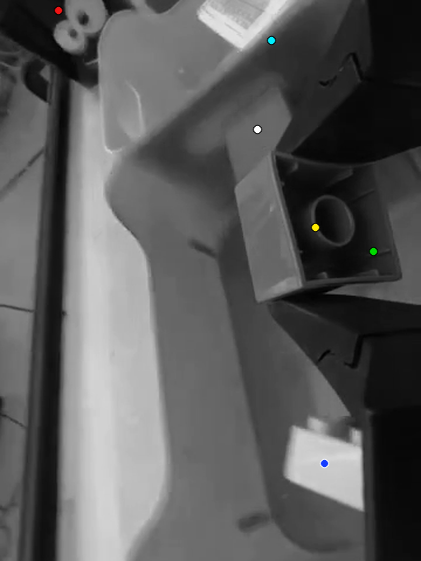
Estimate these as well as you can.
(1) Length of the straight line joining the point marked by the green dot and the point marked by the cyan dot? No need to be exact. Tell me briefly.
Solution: 0.11 metres
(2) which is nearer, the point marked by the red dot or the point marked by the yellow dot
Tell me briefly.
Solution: Pretty sure it's the point marked by the yellow dot.
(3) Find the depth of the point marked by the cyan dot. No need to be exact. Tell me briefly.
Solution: Estimated at 0.16 metres.
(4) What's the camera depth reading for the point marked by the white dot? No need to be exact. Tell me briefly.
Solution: It's roughly 0.16 metres from the lens.
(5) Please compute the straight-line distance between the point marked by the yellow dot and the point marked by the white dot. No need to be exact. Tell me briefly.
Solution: ~0.09 metres
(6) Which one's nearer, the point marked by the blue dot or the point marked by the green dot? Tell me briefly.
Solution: The point marked by the green dot is closer to the camera.
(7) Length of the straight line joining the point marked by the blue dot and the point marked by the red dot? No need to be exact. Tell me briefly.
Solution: Just about 0.45 metres.
